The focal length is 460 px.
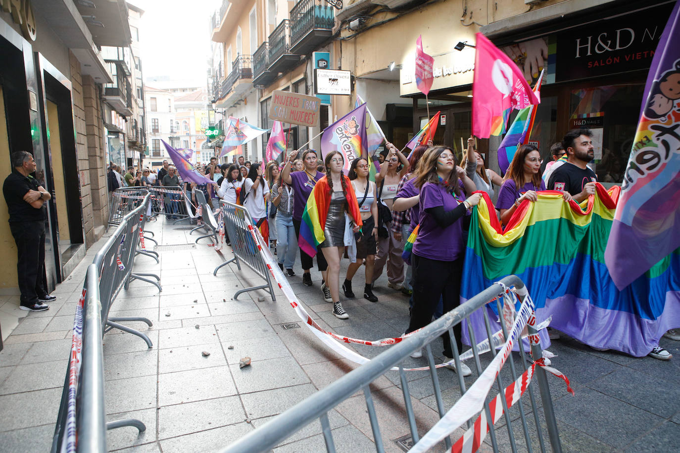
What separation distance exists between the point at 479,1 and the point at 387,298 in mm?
6374

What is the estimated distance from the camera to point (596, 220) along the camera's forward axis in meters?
4.15

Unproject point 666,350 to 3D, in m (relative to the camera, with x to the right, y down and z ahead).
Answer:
(2.85, 1.08, 4.02)

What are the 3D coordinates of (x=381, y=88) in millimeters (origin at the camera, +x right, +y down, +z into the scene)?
(1217, -4075, 13562)

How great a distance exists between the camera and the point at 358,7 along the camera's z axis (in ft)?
39.7

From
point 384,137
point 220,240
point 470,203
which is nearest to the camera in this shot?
point 470,203

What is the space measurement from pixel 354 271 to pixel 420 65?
4.07 meters

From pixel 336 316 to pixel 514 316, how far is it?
2901 mm

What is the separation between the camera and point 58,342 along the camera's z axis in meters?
4.38

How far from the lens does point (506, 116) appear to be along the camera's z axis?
5180 mm

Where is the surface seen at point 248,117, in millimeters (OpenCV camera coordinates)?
(-5493, -6529, 27547)

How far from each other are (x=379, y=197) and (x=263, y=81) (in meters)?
17.2

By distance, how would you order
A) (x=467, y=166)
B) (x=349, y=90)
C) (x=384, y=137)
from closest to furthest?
1. (x=467, y=166)
2. (x=384, y=137)
3. (x=349, y=90)

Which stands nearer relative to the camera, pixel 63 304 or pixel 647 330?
pixel 647 330

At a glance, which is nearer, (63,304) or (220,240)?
(63,304)

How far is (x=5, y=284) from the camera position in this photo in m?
5.93

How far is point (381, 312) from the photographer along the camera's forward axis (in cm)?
523

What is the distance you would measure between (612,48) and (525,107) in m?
3.06

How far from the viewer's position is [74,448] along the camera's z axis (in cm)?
117

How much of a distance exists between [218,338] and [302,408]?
3540 mm

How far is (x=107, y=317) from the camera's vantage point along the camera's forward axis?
4.05 m

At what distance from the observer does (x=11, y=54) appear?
568cm

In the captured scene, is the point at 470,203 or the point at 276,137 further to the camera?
the point at 276,137
